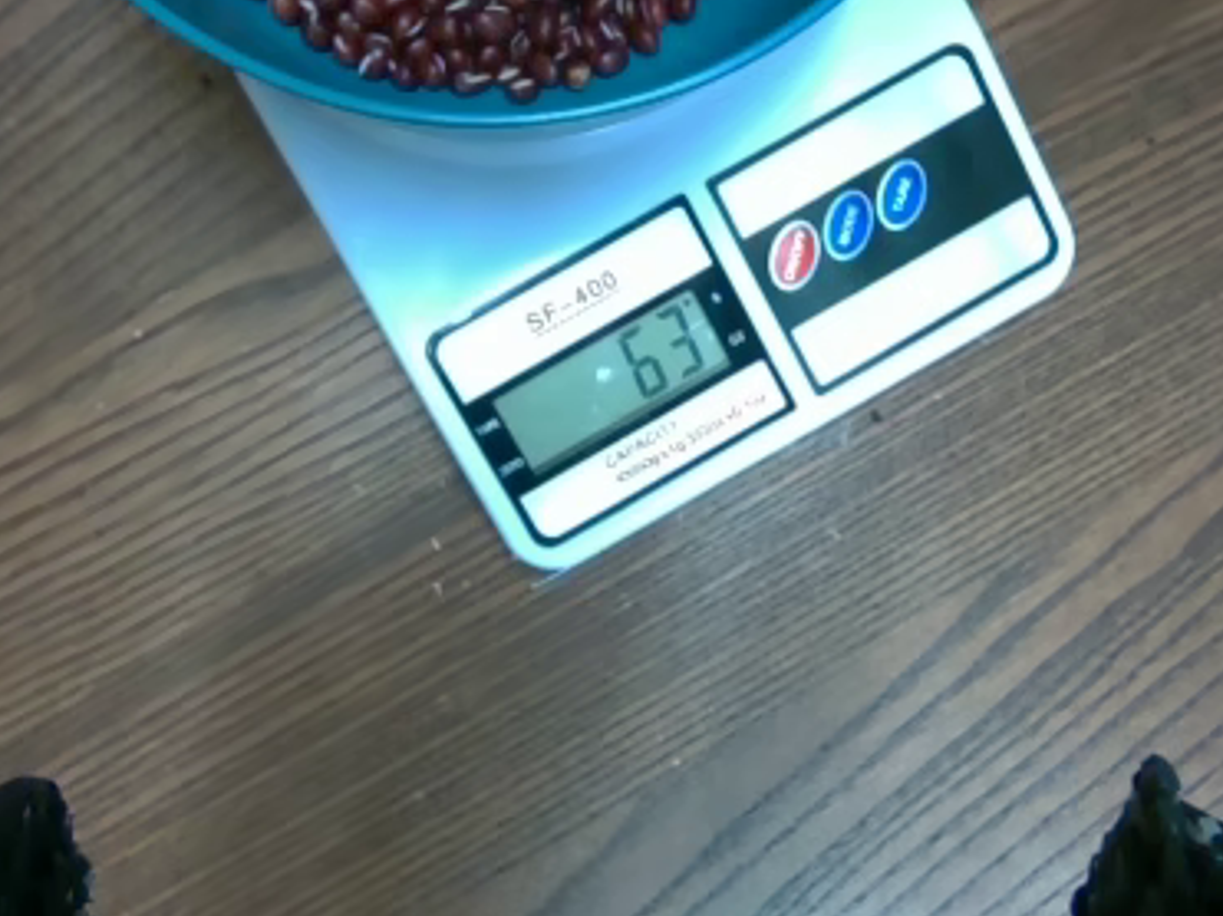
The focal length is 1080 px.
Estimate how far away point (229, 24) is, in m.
0.191
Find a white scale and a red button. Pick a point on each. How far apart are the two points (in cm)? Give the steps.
White scale: at (664, 278), depth ≈ 24.1 cm
Red button: at (796, 248), depth ≈ 24.4 cm
Difference across the image ≈ 3.1 cm
Depth difference = 24.4 - 24.1 = 0.3 cm
Straight-line distance = √(difference across the image² + depth difference²) = √(3.1² + 0.3²) = 3.1 cm
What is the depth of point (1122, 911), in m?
0.097
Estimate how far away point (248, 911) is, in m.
0.259
